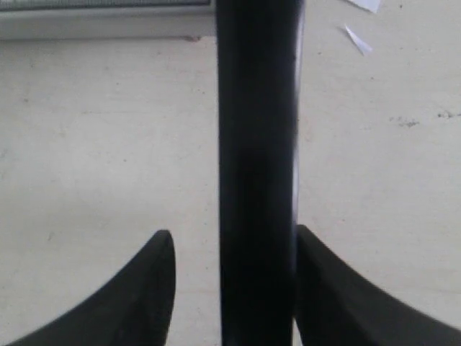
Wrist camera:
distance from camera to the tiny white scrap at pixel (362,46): 0.14 metres
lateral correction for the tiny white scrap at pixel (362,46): Right
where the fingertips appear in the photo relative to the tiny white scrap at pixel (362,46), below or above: Below
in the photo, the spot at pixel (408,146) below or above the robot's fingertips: Above
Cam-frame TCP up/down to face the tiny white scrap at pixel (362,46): Up
